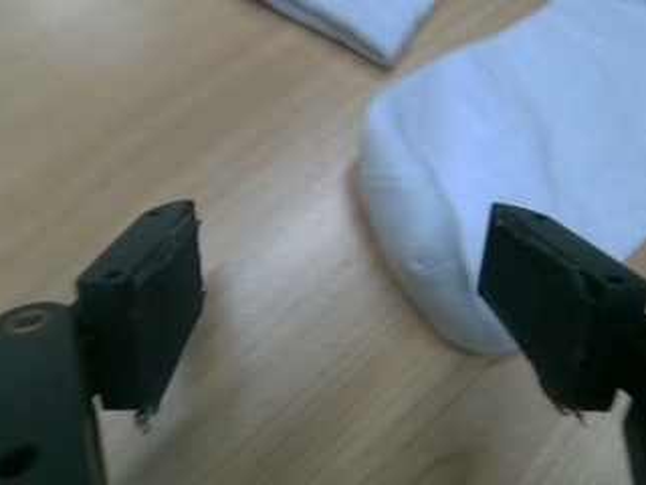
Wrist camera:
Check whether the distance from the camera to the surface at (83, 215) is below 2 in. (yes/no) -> No
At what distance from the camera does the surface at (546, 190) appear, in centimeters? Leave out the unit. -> 13.8
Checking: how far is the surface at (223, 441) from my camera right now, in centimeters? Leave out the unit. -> 10.6
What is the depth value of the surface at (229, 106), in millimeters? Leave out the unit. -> 140
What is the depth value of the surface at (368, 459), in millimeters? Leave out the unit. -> 108
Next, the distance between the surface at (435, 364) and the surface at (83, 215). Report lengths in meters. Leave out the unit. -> 0.106
